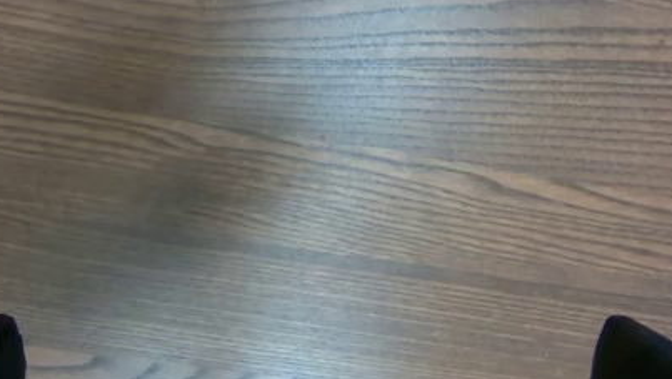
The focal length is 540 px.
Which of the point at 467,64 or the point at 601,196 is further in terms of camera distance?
the point at 601,196

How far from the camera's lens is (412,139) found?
1.163 ft

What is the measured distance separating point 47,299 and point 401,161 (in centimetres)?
24.7

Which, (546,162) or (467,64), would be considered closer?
(467,64)

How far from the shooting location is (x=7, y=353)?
3.58 inches

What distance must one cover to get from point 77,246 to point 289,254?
5.36 inches

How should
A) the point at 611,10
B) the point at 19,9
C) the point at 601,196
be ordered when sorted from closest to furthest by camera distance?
the point at 19,9 → the point at 611,10 → the point at 601,196

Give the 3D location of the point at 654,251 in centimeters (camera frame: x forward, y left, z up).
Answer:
(39.8, -22.3, -4.3)

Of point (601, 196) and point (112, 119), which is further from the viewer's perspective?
point (601, 196)

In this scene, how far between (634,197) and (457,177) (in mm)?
128

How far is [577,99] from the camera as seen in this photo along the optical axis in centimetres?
36.6

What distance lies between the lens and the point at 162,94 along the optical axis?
1.067 feet

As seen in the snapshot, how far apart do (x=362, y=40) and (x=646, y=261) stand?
255 millimetres

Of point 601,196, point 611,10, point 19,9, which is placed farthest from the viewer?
point 601,196

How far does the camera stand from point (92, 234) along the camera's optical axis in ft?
1.108

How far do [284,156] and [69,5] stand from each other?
158 mm

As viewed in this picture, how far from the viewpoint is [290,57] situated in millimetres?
332

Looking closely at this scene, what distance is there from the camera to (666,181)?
0.388m

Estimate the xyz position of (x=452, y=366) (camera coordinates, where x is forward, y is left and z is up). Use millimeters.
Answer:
(395, -81, -124)

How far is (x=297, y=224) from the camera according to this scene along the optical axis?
1.167ft

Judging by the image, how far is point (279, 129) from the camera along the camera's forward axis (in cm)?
34.0

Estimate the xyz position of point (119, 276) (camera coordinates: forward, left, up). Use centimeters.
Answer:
(34.6, 14.1, -5.6)

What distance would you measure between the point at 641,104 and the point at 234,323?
0.310 meters
